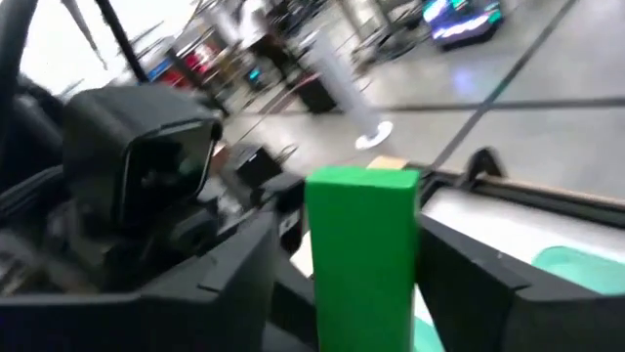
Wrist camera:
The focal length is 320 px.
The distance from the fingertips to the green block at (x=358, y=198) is 24 mm.
